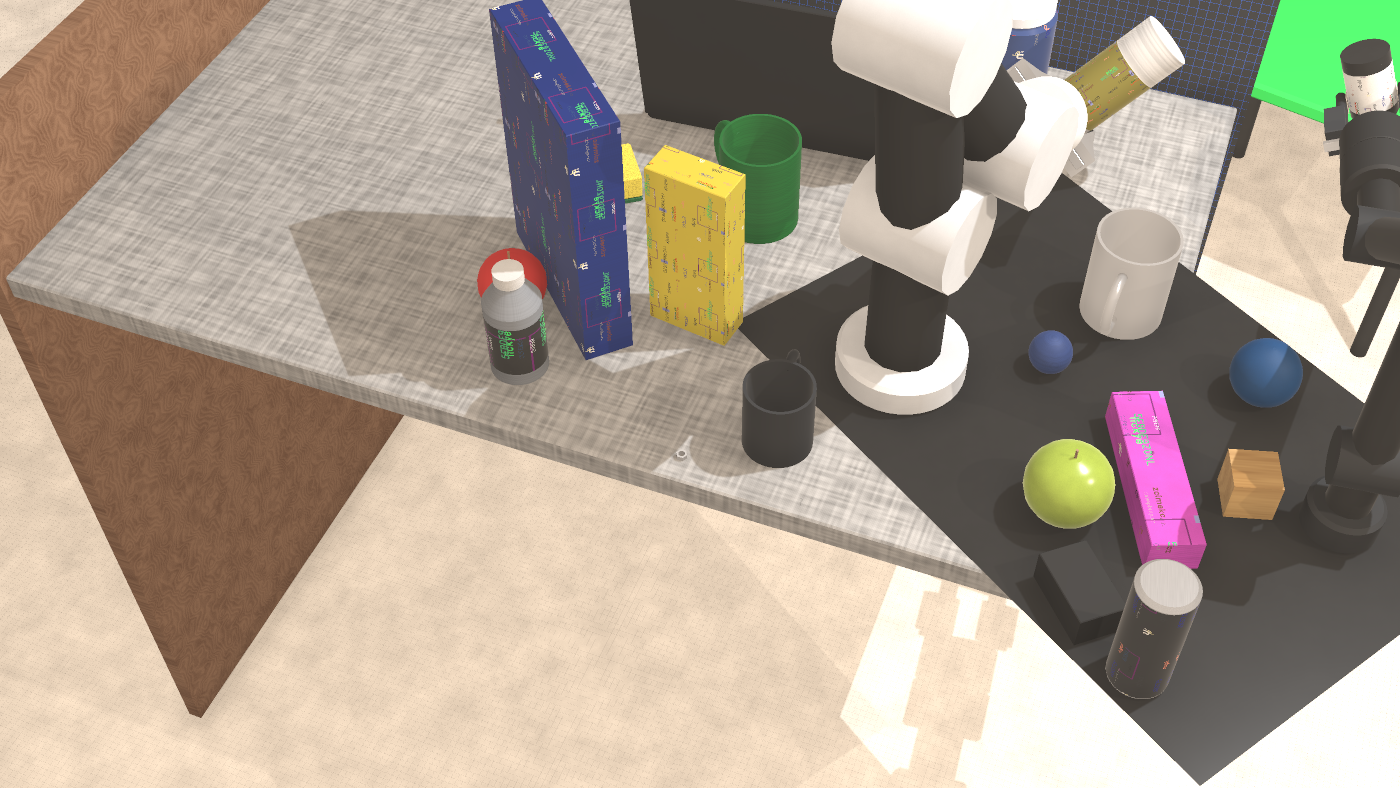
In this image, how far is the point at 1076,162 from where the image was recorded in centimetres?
159.6

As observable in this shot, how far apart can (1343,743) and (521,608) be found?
3.989 feet

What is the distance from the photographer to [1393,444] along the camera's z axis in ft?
4.47

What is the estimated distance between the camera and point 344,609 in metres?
2.48

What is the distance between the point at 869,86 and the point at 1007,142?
354 millimetres

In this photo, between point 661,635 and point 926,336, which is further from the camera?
point 661,635

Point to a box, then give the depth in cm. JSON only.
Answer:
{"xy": [1154, 478], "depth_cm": 146.6}

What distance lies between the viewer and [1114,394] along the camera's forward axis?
1533 mm

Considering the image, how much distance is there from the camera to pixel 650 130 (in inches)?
73.05

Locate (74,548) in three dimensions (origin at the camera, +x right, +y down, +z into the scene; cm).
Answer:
(-98.8, 24.4, 256.5)

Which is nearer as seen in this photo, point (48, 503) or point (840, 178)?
point (840, 178)

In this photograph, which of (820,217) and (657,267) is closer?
(657,267)

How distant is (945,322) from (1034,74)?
259 millimetres

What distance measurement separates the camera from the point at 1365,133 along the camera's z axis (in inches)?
63.25

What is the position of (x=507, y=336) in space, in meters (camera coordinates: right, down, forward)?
(-0.183, -0.055, 1.546)

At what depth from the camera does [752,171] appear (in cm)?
165.5

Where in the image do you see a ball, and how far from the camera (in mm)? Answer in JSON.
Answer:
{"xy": [1050, 352], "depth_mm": 1571}

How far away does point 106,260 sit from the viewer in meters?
1.72

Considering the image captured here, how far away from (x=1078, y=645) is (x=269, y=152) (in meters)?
1.04
